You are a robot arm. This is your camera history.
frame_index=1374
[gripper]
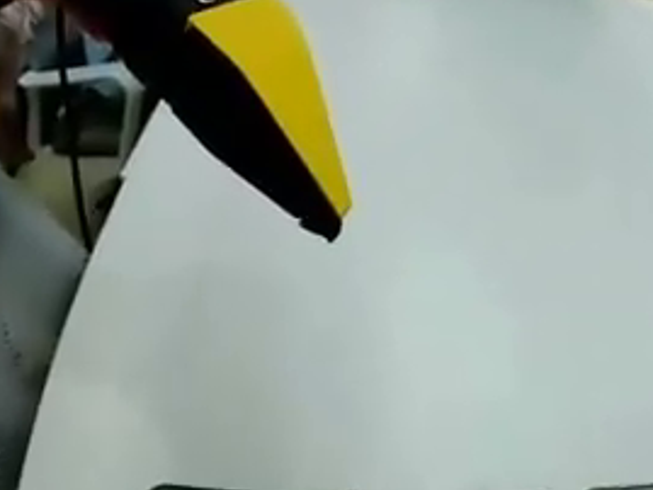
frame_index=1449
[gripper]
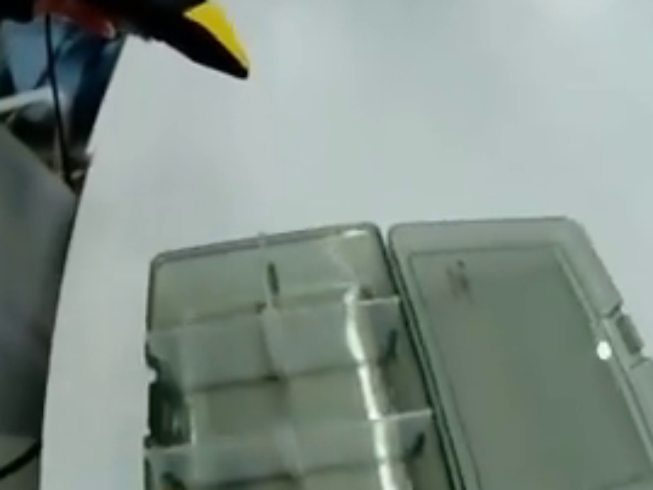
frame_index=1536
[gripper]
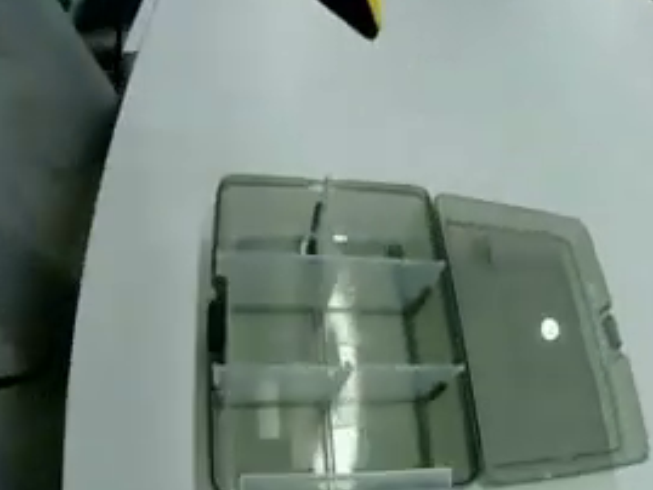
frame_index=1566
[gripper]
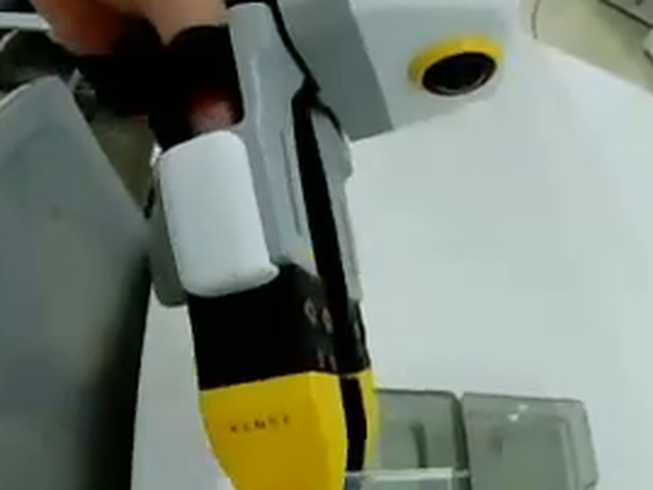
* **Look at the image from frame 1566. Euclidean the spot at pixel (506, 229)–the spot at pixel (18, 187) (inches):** 15.7
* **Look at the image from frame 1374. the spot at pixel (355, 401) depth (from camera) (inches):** 7.2
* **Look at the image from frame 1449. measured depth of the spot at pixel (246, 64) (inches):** 9.5
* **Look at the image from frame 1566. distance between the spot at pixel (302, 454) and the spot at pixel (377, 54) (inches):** 3.9
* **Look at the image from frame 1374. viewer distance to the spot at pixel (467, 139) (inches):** 11.5
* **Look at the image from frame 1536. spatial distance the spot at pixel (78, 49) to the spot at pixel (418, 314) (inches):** 11.3
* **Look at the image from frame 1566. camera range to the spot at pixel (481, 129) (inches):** 21.6
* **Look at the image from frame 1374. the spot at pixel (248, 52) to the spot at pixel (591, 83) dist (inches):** 13.8
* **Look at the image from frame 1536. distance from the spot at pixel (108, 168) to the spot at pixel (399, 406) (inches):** 9.2
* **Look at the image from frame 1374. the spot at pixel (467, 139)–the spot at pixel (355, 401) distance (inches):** 7.0
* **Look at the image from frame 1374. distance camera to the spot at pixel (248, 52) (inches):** 3.5
